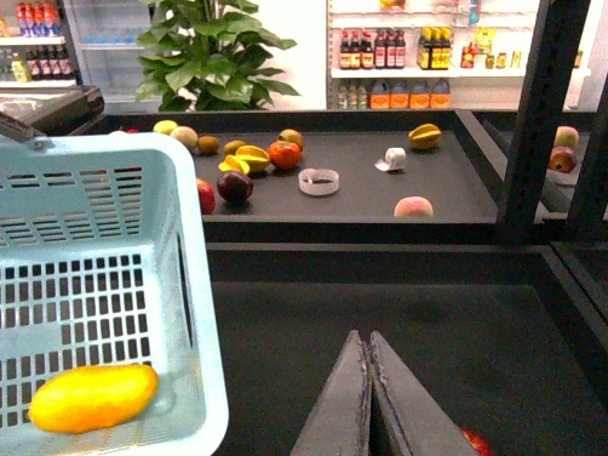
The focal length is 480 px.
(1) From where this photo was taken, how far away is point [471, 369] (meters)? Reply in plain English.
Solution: The distance from the camera to point [471, 369] is 0.673 meters.
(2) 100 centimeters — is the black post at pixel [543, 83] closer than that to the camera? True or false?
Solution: True.
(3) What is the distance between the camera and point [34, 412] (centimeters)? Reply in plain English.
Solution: Point [34, 412] is at a depth of 47.1 centimeters.
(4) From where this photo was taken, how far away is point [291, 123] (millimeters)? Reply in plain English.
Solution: The z-distance from the camera to point [291, 123] is 1560 millimeters.
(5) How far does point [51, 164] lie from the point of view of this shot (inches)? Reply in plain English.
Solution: Relative to the camera, point [51, 164] sits at a depth of 16.7 inches.
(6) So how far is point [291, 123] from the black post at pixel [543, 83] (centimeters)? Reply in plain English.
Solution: distance from point [291, 123] to the black post at pixel [543, 83] is roughly 94.4 centimeters
